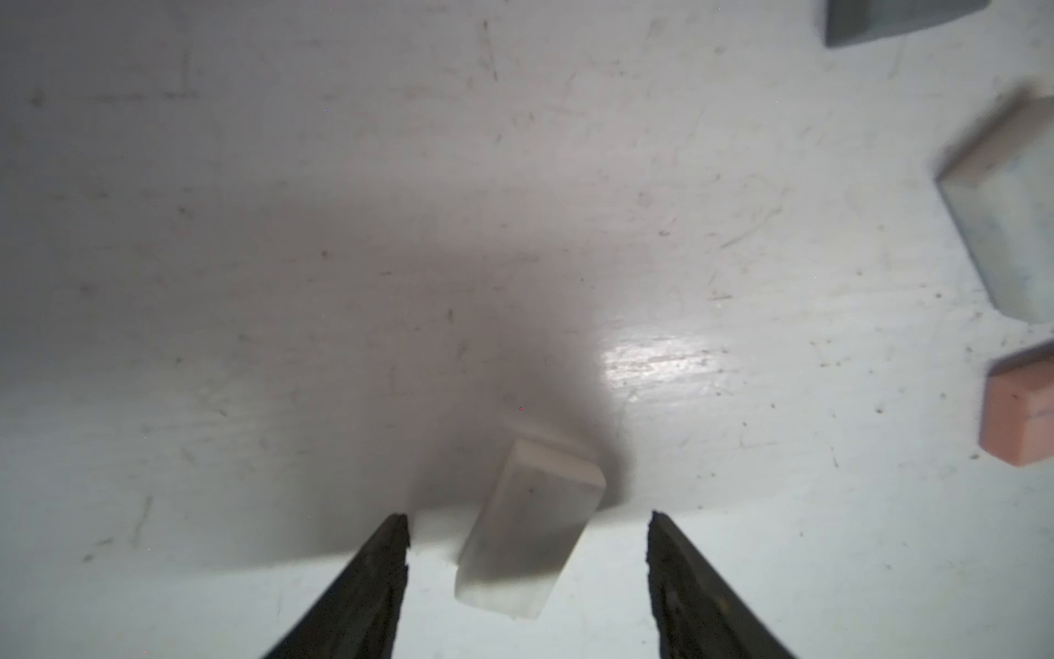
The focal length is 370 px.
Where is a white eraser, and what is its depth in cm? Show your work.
Pixel: (543, 502)
Edge pixels: (490, 609), (566, 453)
Span in pixels = √((566 - 490)² + (609 - 453)²) = 174 px
Physical span ≈ 4.7 cm
Distance from the camera = focal length · physical span / span in pixels = 370 · 4.7 / 174 = 10.0 cm
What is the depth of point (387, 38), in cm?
6.8
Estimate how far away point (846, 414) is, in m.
0.10
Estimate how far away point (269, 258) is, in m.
0.08
